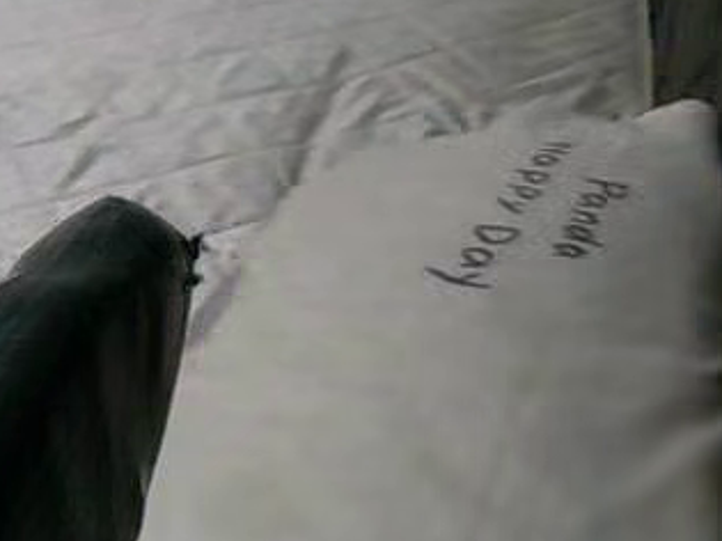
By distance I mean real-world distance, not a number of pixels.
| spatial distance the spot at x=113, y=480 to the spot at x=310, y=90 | 86.1 centimetres |
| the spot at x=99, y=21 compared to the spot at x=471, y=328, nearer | The spot at x=471, y=328 |
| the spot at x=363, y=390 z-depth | 39.1 centimetres |
